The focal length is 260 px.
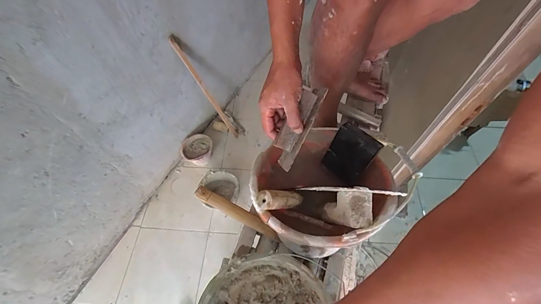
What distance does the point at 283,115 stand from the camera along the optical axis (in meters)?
0.500

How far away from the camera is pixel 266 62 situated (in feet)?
8.314

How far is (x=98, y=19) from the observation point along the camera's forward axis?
1126mm

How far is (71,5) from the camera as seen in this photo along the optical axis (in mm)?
1023

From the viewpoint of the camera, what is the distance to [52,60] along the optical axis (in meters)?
1.035

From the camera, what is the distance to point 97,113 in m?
1.293

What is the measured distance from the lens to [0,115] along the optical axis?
37.20 inches

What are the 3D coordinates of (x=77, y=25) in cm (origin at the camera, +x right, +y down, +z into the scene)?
(-77.9, -50.9, 105.8)

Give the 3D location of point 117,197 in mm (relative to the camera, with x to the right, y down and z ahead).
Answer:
(-917, 273, 1580)

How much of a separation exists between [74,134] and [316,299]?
1291 mm

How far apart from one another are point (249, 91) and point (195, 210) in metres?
1.142

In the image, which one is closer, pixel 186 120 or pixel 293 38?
pixel 293 38

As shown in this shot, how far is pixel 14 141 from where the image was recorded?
101.7 centimetres

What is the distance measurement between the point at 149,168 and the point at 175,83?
1.926ft

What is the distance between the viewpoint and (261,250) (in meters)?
0.648

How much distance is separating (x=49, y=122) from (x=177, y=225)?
3.181 feet

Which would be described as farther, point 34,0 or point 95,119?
point 95,119

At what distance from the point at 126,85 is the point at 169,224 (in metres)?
0.944

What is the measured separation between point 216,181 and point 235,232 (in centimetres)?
38.7

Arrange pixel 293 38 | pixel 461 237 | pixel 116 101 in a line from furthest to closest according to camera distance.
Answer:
1. pixel 116 101
2. pixel 293 38
3. pixel 461 237

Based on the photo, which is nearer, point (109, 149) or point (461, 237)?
point (461, 237)

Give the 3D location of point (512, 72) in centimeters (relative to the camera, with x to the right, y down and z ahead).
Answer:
(77.5, -25.4, 84.0)

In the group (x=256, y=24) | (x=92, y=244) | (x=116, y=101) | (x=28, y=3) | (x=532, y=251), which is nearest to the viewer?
(x=532, y=251)
